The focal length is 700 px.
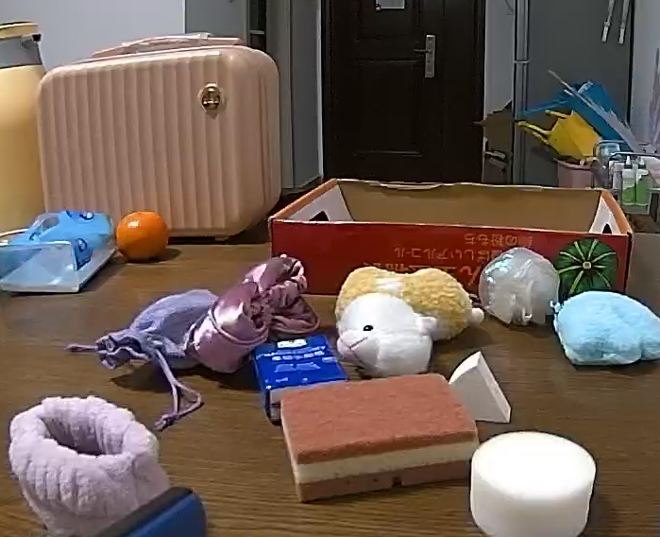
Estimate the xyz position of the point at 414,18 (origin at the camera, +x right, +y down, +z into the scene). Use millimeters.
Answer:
(562, -1796, 4803)

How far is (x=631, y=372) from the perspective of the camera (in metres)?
0.466

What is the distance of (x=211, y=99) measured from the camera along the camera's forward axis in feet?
2.628

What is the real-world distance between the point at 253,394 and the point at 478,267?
24.4 centimetres

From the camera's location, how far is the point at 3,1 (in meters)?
3.050

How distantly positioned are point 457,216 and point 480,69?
4312 mm

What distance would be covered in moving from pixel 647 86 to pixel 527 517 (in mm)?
2784

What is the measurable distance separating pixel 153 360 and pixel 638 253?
54.7 cm

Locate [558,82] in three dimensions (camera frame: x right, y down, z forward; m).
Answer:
(1.030, -0.876, 3.060)

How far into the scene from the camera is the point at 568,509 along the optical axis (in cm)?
29.0

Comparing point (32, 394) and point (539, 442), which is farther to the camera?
point (32, 394)

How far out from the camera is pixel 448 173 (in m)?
5.089

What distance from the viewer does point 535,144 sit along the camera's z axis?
3095mm

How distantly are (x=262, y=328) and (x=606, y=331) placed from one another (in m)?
0.240

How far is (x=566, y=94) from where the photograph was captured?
2.772 m

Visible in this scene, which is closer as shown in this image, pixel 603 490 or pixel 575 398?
pixel 603 490

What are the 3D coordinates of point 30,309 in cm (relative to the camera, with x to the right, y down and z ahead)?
(-30.0, 3.5, 65.7)

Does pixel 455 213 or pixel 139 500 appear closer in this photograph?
pixel 139 500

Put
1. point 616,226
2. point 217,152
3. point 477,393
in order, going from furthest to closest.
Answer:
point 217,152
point 616,226
point 477,393

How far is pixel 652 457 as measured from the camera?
1.180ft

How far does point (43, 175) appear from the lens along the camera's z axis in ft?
2.859

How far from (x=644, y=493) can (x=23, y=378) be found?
1.454 ft

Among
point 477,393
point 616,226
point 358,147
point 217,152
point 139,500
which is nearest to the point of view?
point 139,500
